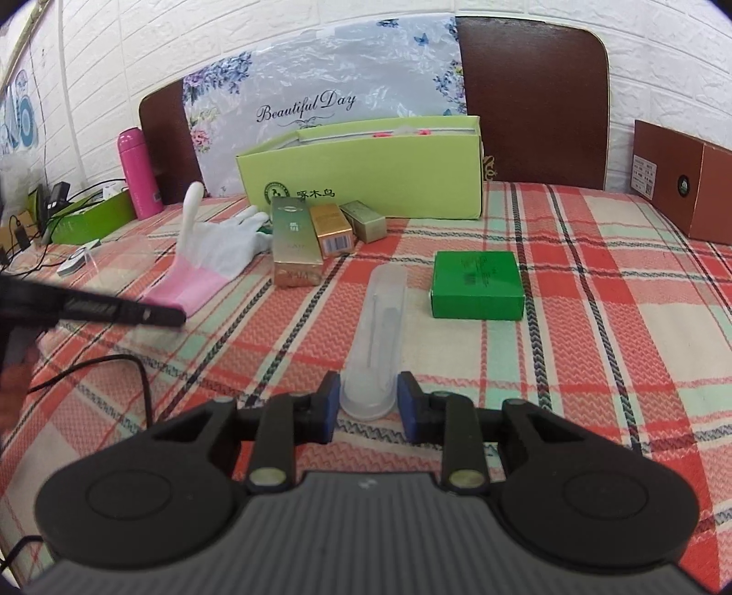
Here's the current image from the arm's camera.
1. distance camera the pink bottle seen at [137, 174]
~54.1 cm.
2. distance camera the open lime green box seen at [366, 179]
~33.6 cm.
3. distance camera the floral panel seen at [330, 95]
~43.7 cm.
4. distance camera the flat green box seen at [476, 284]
~21.3 cm.
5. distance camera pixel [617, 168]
~37.7 cm.
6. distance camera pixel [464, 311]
~21.2 cm.
